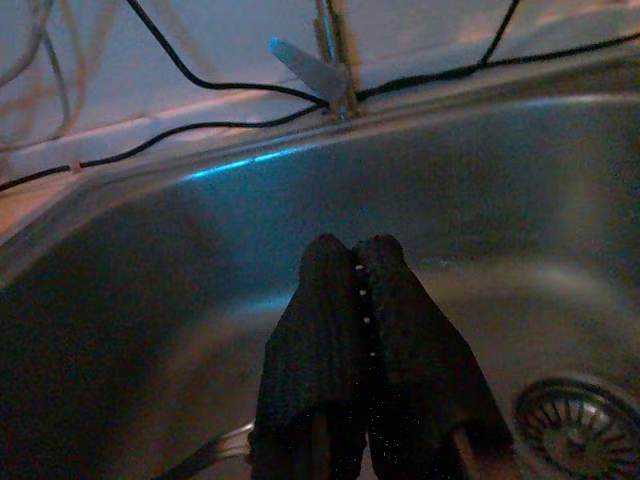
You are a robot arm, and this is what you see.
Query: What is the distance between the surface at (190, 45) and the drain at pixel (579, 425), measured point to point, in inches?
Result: about 18.2 in
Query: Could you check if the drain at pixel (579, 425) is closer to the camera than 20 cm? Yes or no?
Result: no
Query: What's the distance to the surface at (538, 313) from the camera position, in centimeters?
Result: about 35.7 cm
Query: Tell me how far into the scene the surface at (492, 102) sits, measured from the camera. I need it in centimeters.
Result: about 33.5 cm
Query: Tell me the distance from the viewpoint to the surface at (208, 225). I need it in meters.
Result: about 0.375 m
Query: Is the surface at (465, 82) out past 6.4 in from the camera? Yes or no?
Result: yes
